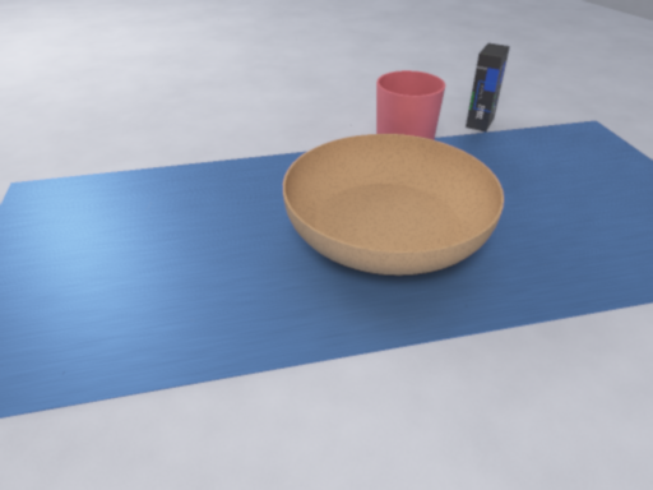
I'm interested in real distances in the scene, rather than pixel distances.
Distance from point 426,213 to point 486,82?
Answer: ~151 millimetres.
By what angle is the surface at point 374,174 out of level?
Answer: ~37°.
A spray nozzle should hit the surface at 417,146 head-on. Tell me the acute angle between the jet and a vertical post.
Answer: ~84°.
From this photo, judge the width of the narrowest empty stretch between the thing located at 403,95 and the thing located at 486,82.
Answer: ~49 millimetres.
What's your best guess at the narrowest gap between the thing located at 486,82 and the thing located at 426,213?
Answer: ~101 millimetres.
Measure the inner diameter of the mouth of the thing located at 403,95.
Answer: ~47 millimetres.
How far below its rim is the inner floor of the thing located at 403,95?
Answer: ~56 millimetres.
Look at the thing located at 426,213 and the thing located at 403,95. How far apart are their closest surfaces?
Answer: ~13 millimetres.
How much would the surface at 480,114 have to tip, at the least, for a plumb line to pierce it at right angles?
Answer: ~90°.
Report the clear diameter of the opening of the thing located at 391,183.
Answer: ~131 millimetres.
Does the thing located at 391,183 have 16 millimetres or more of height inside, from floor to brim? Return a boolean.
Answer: True
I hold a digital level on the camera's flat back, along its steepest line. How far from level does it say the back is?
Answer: ~51°.
